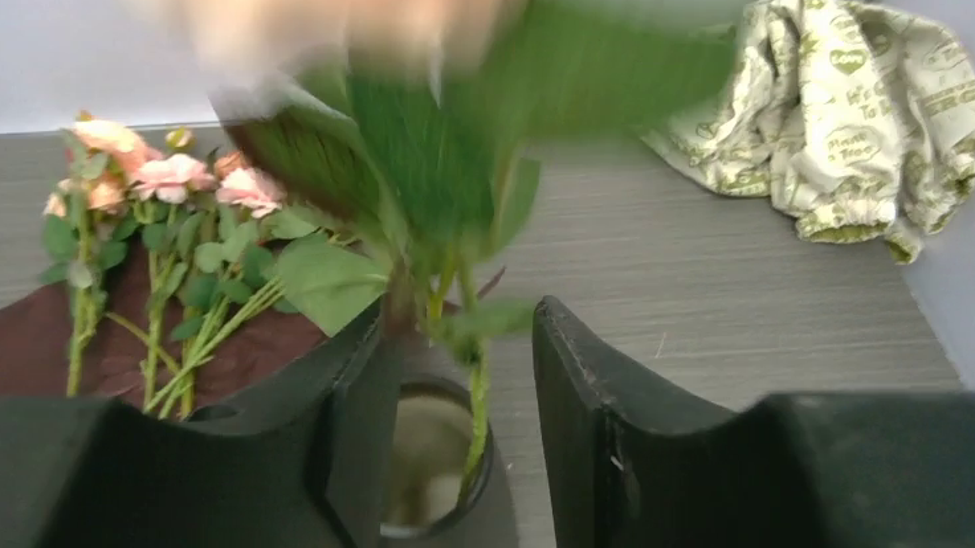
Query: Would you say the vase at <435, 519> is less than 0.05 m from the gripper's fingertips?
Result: no
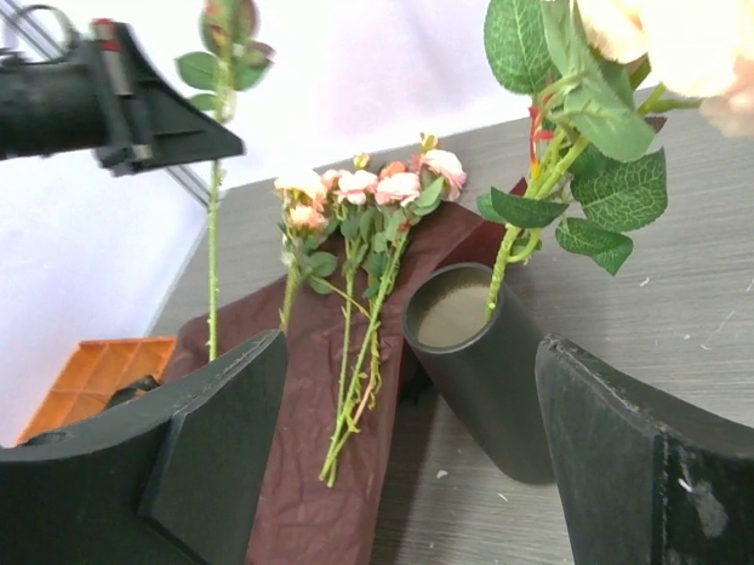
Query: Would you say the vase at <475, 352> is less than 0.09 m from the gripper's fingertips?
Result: no
